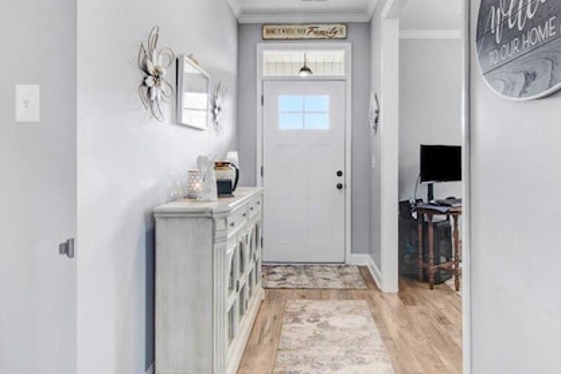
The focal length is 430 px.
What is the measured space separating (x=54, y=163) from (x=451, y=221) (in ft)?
11.5

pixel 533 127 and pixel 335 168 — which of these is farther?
pixel 335 168

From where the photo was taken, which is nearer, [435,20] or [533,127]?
[533,127]

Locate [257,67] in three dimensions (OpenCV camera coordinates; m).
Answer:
(-0.24, -1.29, 4.57)

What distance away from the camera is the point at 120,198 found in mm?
1787

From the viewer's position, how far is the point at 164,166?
2328 millimetres

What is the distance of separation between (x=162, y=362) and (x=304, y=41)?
11.6 feet

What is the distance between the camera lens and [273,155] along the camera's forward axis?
15.3ft

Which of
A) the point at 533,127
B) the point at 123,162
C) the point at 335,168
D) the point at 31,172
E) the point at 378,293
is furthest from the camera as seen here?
the point at 335,168

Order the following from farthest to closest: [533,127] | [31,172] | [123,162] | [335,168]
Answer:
[335,168], [123,162], [31,172], [533,127]

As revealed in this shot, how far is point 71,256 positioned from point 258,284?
6.84 ft

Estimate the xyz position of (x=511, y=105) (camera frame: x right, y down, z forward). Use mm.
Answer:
(740, -261, 1319)

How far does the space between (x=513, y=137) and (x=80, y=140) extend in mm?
1427

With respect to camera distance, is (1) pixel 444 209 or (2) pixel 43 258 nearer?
(2) pixel 43 258

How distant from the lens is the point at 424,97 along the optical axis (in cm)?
450

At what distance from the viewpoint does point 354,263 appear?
4644mm

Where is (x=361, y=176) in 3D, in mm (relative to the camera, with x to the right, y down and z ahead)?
(882, -113, 4592)

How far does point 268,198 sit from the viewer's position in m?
4.70

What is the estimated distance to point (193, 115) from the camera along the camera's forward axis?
8.95 ft

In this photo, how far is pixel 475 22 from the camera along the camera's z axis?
1.57 meters

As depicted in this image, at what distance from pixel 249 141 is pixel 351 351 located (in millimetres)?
2674

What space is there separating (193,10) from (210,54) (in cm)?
52

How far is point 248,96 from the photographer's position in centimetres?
463
